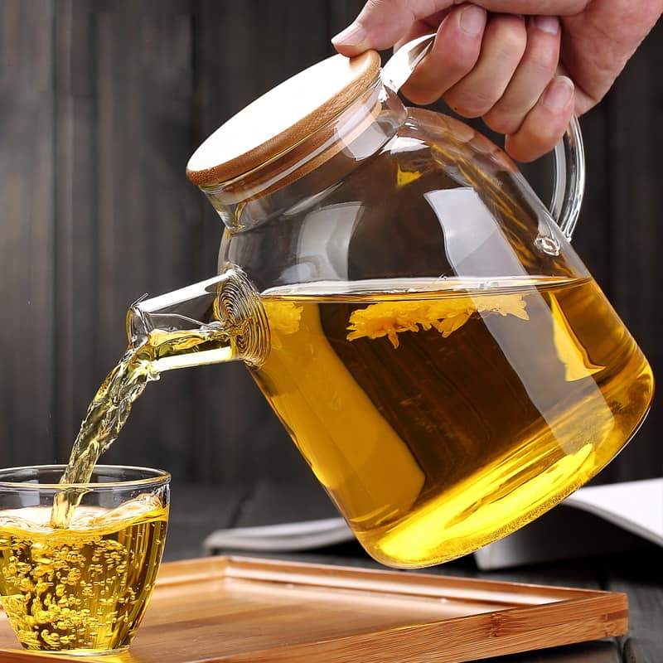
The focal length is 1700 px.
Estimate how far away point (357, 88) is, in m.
0.609
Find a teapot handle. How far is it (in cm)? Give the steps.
Position in the image: (562, 150)
Endpoints: (398, 50), (583, 193)
Size in the image = sqrt((583 - 398)^2 + (193 - 50)^2) = 234 px
True size ≈ 9.5 cm
Distance = focal length * true size / size in the image = 1700 * 9.5 / 234 = 69.0 cm
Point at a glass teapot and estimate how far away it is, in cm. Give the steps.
Position in the image: (405, 310)
Endpoints: (244, 111), (558, 500)
Size in the image = sqrt((558 - 244)^2 + (500 - 111)^2) = 500 px
True size ≈ 18.1 cm
Distance = focal length * true size / size in the image = 1700 * 18.1 / 500 = 61.5 cm
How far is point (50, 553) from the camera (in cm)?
60.7
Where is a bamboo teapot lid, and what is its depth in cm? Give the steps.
Position in the image: (283, 117)
Endpoints: (188, 176), (379, 55)
Size in the image = sqrt((379 - 188)^2 + (176 - 55)^2) = 226 px
True size ≈ 8.2 cm
Distance = focal length * true size / size in the image = 1700 * 8.2 / 226 = 61.7 cm
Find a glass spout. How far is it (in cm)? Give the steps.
Position in the image: (201, 324)
Endpoints: (127, 334), (266, 316)
Size in the image = sqrt((266 - 127)^2 + (334 - 316)^2) = 140 px
True size ≈ 5.1 cm
Distance = focal length * true size / size in the image = 1700 * 5.1 / 140 = 61.9 cm
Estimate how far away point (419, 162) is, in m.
0.629
